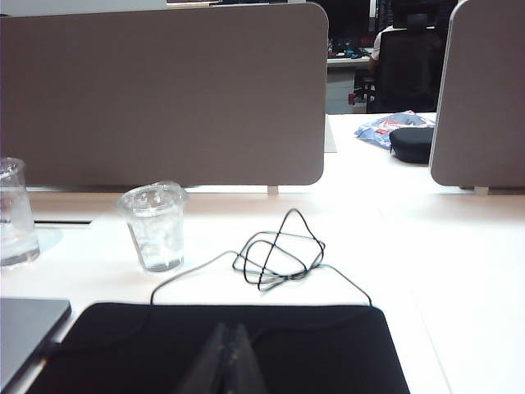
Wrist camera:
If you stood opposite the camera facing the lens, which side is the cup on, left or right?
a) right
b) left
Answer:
a
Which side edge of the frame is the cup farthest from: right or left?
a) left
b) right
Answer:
b
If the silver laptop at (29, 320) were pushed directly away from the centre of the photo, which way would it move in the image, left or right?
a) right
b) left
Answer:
b
